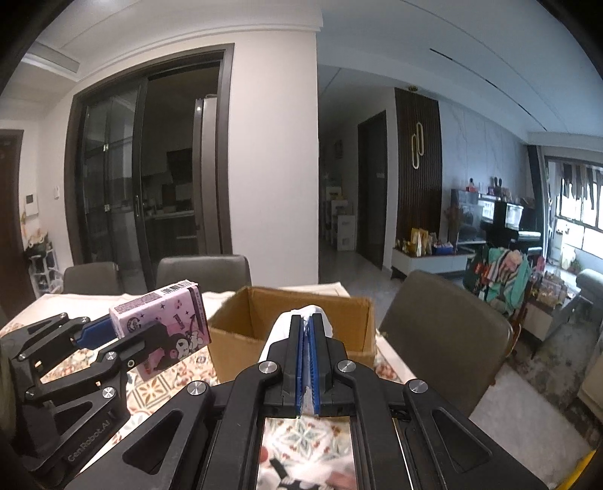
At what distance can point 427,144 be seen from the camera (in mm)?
2236

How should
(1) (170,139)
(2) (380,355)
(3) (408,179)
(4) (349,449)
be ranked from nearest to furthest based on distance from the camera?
(4) (349,449)
(2) (380,355)
(3) (408,179)
(1) (170,139)

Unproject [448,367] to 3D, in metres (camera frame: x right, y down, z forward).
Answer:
(0.290, 0.218, 0.367)

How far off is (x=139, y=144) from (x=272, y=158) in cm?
104.2

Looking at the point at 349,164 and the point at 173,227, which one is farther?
the point at 349,164

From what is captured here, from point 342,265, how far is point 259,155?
84.42 inches

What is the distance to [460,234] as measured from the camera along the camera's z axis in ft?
8.355

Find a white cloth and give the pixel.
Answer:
(307, 320)

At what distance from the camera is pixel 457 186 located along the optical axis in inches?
96.53

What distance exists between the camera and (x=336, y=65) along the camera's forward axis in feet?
5.356

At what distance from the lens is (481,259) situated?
3.427 feet

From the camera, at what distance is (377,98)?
2374mm

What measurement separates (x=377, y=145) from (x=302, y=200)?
197.0cm

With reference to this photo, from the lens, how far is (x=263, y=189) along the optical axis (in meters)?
1.431

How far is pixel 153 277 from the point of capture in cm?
159.0

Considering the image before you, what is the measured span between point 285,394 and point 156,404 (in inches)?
15.51

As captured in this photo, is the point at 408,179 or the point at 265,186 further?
the point at 408,179

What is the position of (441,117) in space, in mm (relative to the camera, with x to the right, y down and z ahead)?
(1734, -1801, 2164)
